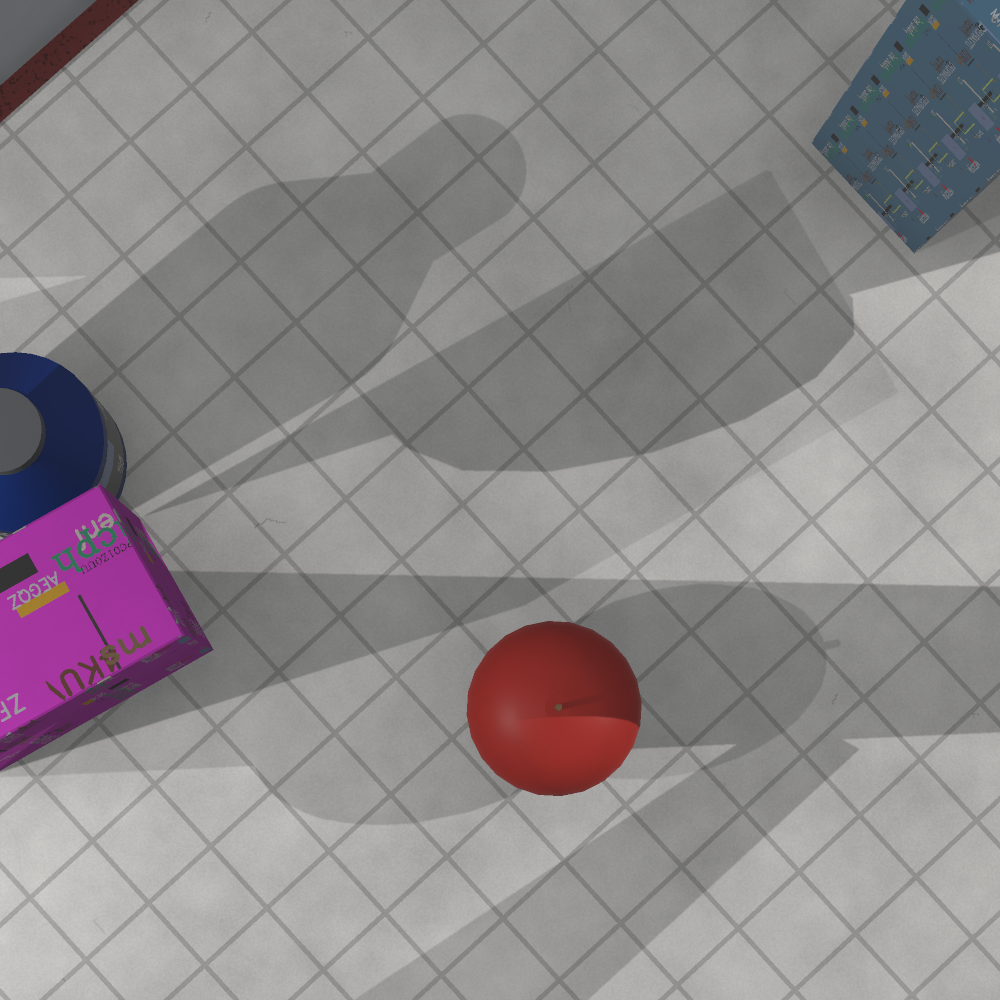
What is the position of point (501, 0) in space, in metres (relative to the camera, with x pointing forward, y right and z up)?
(1.310, 0.001, 0.202)

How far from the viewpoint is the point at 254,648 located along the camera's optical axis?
1287 millimetres

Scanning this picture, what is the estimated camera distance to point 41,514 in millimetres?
1185

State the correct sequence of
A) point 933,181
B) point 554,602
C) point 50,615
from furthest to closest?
point 554,602
point 933,181
point 50,615

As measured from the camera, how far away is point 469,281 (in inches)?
51.20

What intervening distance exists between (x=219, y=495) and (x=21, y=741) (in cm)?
15.4

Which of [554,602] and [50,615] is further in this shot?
[554,602]

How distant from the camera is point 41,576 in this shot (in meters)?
1.119

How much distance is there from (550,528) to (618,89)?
7.09 inches

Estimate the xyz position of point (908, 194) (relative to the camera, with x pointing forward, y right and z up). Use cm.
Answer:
(124.3, 15.7, 11.7)

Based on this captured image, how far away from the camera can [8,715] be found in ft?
3.659

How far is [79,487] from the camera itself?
1.188 m

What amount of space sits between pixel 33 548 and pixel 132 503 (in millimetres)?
171

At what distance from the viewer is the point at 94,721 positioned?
1283mm

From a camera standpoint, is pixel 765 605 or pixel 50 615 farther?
pixel 765 605

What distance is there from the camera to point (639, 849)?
128.5 centimetres

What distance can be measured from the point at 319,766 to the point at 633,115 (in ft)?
0.953

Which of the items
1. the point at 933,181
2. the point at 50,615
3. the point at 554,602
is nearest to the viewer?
the point at 50,615

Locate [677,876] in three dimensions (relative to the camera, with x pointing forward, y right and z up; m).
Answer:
(1.285, 0.070, -0.149)

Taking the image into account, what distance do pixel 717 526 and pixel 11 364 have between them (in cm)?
29.4

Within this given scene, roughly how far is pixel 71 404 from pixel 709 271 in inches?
10.84

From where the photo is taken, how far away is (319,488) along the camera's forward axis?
1292 mm
